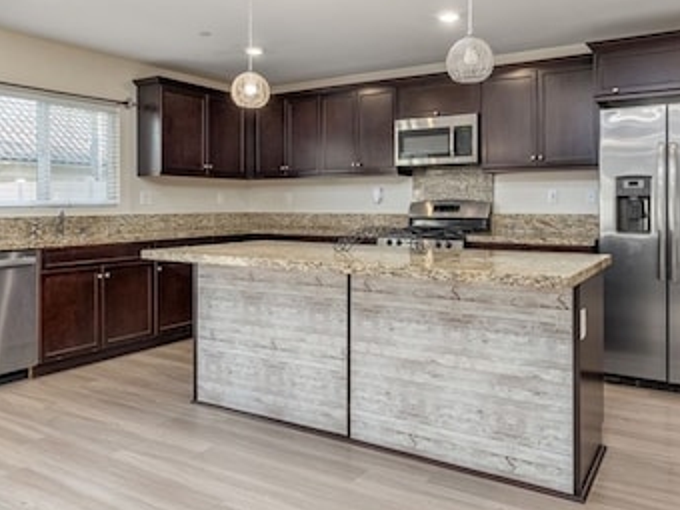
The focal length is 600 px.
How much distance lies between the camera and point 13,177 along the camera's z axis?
15.0 feet

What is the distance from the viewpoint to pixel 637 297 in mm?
3951

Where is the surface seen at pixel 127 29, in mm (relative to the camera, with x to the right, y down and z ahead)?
(-1561, -1669, 4378)

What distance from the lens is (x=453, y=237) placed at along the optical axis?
5147 mm

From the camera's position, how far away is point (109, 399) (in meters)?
3.82

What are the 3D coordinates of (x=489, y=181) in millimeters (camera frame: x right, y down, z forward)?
(1327, -665, 5257)

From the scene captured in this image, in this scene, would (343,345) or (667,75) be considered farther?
(667,75)

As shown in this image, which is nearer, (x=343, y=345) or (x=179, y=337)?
(x=343, y=345)

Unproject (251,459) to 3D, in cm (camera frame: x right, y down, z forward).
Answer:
(-41, 94, 291)

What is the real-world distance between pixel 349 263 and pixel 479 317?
2.02 feet

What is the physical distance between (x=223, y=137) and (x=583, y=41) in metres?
3.38

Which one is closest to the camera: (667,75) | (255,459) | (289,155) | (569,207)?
(255,459)

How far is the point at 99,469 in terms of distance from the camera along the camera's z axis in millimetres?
2831

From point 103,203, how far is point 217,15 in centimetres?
207

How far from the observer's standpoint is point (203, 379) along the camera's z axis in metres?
3.65

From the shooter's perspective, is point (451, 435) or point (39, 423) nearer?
point (451, 435)

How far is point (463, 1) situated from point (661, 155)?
1.62 metres

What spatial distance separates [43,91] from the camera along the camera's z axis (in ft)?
15.3

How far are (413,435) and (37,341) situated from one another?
9.14 feet

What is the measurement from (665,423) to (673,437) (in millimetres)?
221

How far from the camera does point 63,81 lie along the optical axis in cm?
482

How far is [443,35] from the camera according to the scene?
447 cm

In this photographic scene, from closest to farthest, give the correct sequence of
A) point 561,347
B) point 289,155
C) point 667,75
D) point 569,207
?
1. point 561,347
2. point 667,75
3. point 569,207
4. point 289,155
